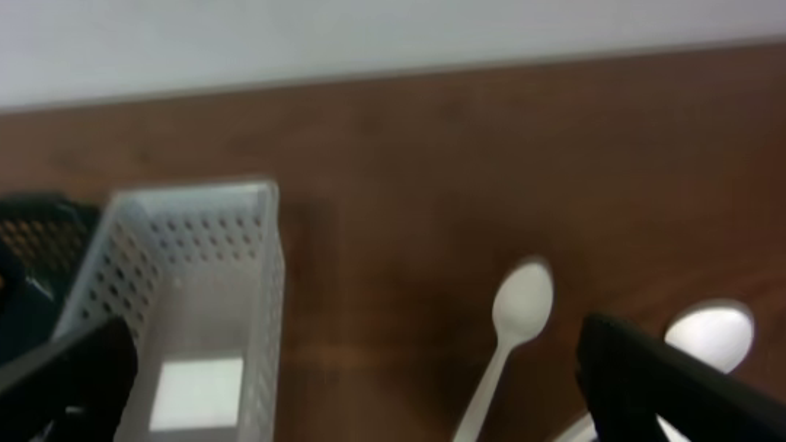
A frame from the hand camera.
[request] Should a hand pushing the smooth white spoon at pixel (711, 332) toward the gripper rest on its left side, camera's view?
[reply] no
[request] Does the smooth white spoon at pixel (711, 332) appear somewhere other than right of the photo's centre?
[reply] no
